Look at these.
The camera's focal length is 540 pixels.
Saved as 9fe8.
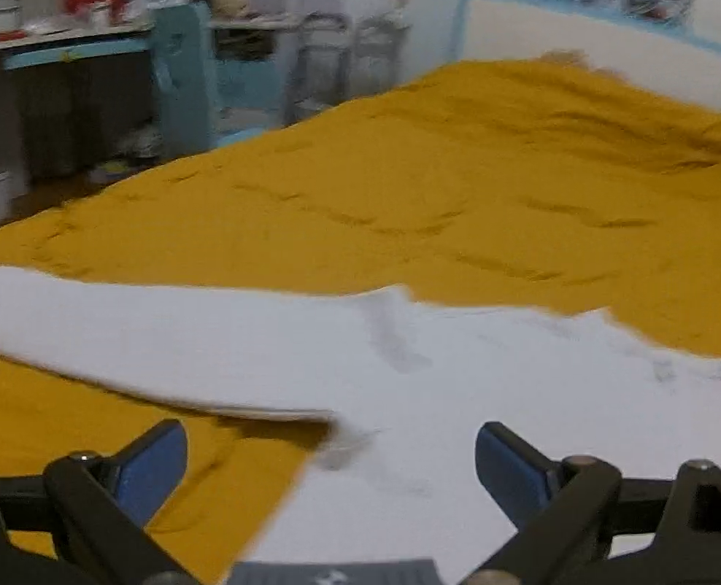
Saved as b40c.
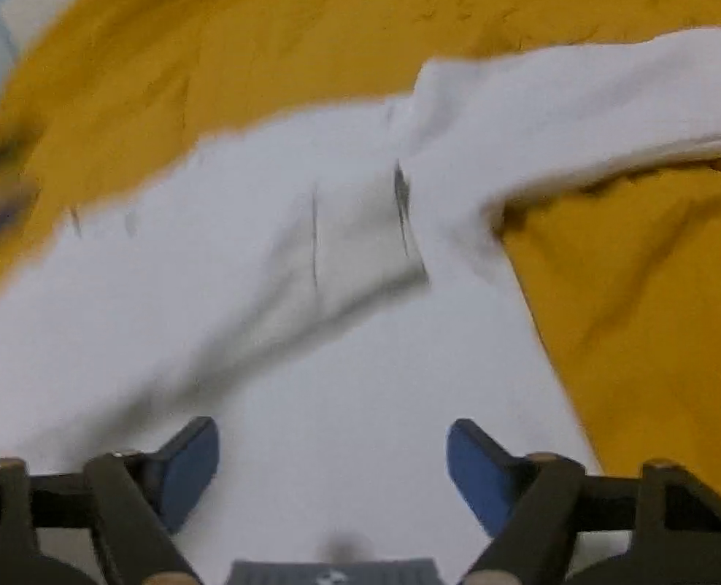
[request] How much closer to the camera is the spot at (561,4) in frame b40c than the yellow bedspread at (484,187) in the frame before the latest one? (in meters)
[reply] 0.49 m.
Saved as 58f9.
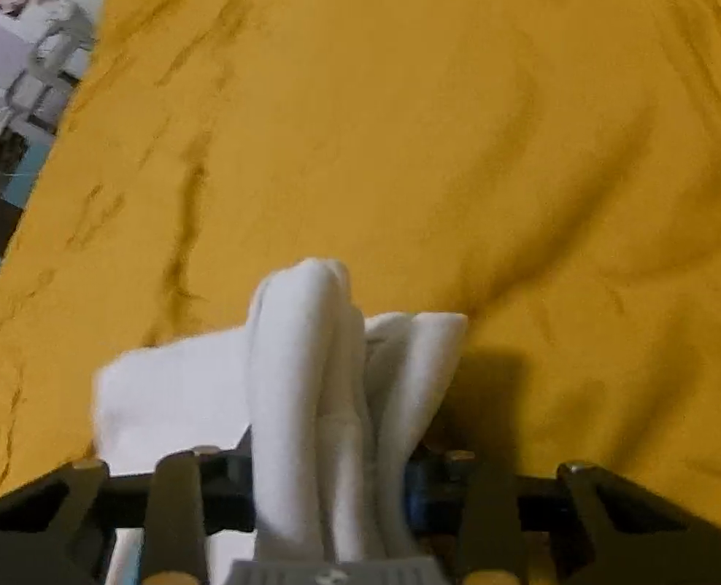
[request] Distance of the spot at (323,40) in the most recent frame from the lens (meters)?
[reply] 0.35 m.
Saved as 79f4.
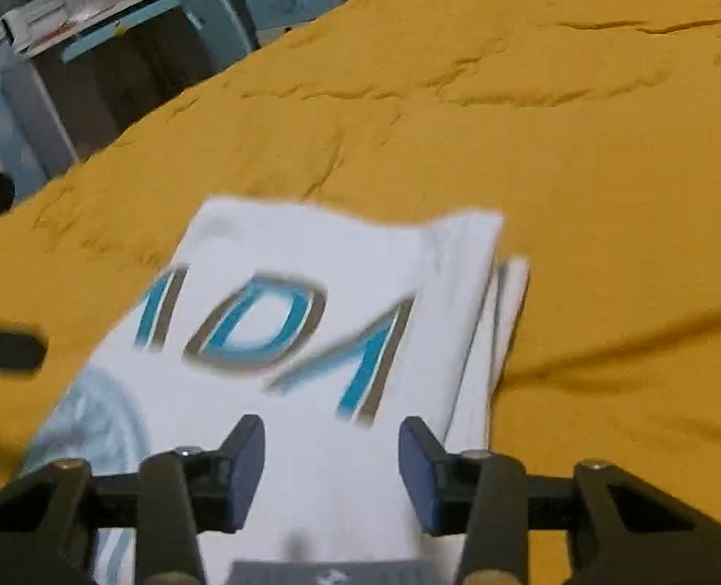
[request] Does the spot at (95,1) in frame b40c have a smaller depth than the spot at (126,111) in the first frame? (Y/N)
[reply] Y.
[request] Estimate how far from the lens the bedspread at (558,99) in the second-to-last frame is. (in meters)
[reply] 0.17 m.
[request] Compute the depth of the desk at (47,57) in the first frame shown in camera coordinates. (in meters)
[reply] 1.68 m.
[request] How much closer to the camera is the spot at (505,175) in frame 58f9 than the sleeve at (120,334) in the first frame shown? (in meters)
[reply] 0.24 m.
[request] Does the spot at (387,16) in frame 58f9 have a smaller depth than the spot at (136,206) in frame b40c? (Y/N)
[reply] Y.
